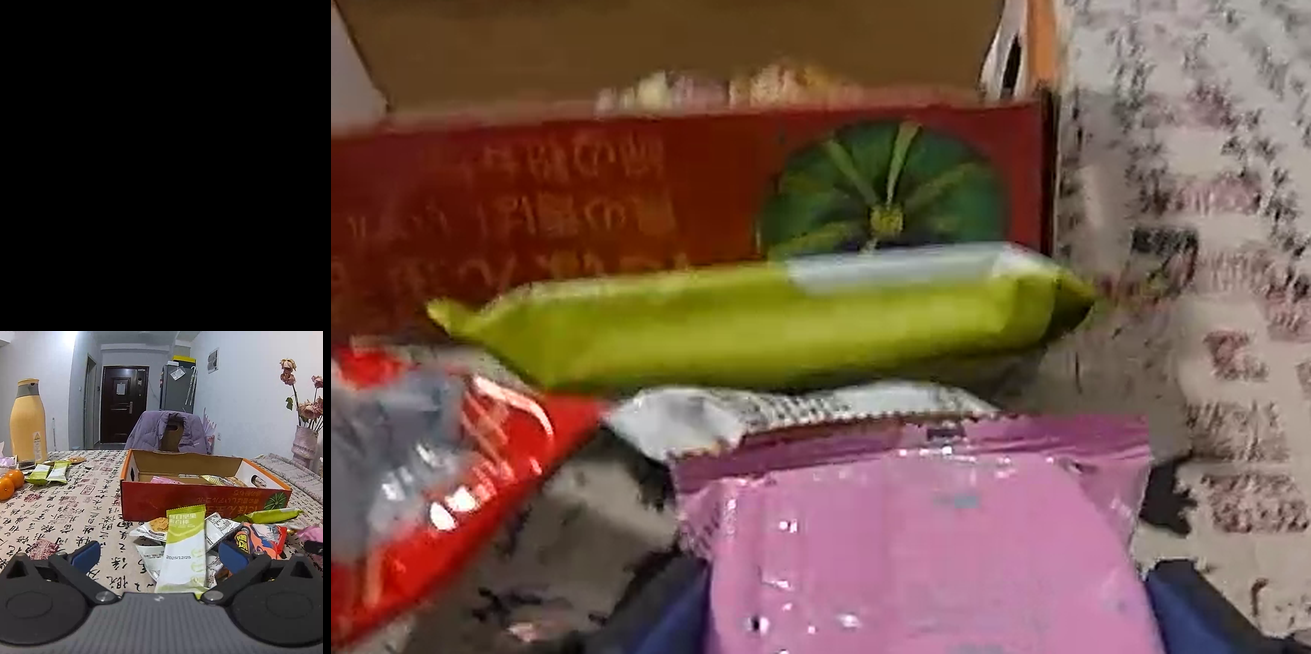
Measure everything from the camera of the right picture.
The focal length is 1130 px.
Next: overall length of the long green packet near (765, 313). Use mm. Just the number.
115
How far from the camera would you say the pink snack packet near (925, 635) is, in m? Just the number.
0.122
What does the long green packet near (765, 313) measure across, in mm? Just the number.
24
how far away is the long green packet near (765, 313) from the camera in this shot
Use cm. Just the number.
20.8
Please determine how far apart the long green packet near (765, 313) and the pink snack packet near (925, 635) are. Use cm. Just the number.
9.9
